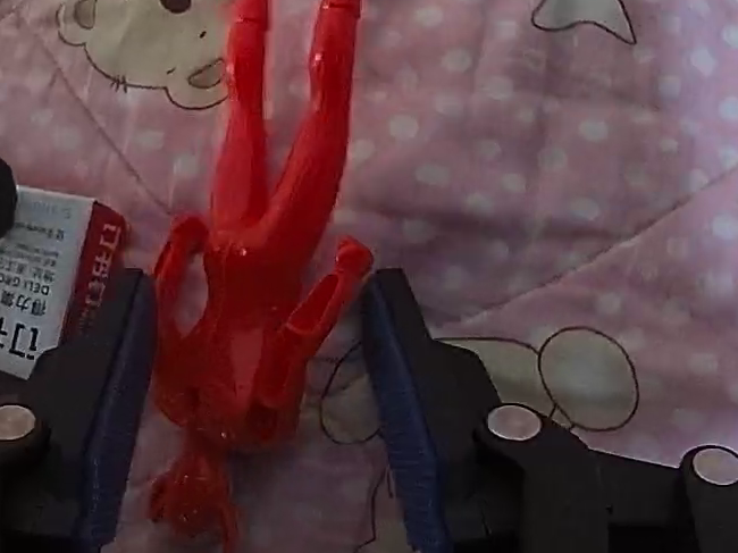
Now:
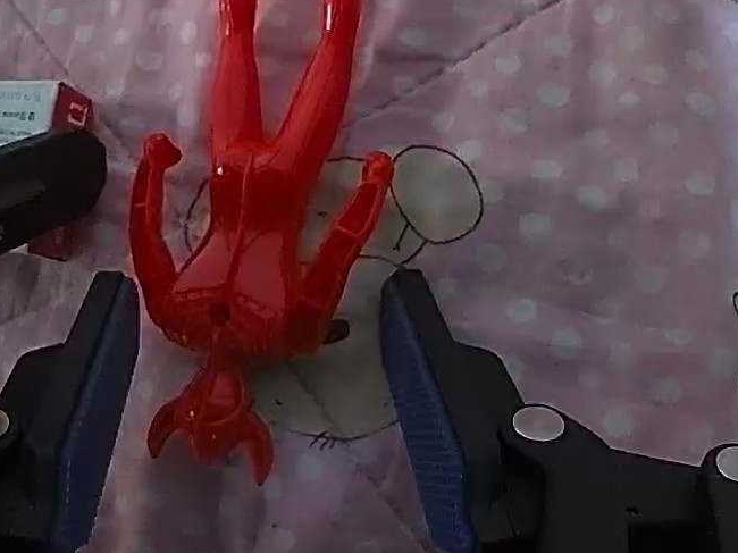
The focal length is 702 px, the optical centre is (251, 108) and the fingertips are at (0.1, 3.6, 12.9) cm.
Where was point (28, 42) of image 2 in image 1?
[115, 169]
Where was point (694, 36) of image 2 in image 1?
out of view
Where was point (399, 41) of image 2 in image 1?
[570, 212]
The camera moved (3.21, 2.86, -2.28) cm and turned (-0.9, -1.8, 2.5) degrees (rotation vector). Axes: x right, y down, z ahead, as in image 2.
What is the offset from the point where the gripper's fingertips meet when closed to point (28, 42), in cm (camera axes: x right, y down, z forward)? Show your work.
Same point in image 1: (115, 169)
Lens distortion: small
With the camera's turn undone = (115, 169) rotated by (0.9, 1.8, -2.5) degrees = (140, 163)
Disparity in y = 163 − 42 = 121 px
Pixels from centre = 163 − 108 = 55 px
Depth = (focal length × move down − pixels from centre × move ahead) / disparity = (702 × 2.86 − 55 × (-2.28)) / 121 = (2007.72 − (-125.4)) / 121 = 2133.12 / 121 = 17.6 cm
Right of the camera ≈ -5.9 cm
Down from the camera ≈ -1.7 cm
From the fingertips = (right, down, depth) − fingertips = (-5.9, -1.7, 17.6) − (0.1, 3.6, 12.9) = (-6.0, -5.3, 4.7) cm
Between the fingers? no
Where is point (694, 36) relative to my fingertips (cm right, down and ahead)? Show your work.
Same point in image 1: out of view, so can't triangulate
Depth ≈ 11.8 cm
Right of the camera ≈ 8.7 cm
Down from the camera ≈ -1.4 cm
From the fingertips = (right, down, depth) − fingertips = (8.7, -1.4, 11.8) − (0.1, 3.6, 12.9) = (8.6, -5.0, -1.1) cm
Between the fingers? no
